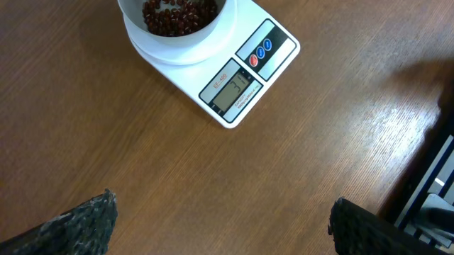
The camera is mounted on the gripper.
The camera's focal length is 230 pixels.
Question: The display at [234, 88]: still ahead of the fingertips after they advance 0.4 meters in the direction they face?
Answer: nope

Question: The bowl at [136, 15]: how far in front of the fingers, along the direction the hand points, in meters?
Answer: The approach-axis offset between the TCP and the bowl at [136, 15] is 0.22 meters.

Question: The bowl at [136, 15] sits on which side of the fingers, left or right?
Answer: In this image, the bowl at [136, 15] sits on the gripper's left.

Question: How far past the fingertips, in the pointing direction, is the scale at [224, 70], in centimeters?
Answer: For the fingertips to be even with the scale at [224, 70], the arm must advance 23 centimeters.

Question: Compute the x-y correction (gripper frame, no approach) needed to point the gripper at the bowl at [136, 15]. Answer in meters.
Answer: The in-plane displacement from the gripper axis to the bowl at [136, 15] amounts to 0.10 meters to the left and 0.07 meters up.

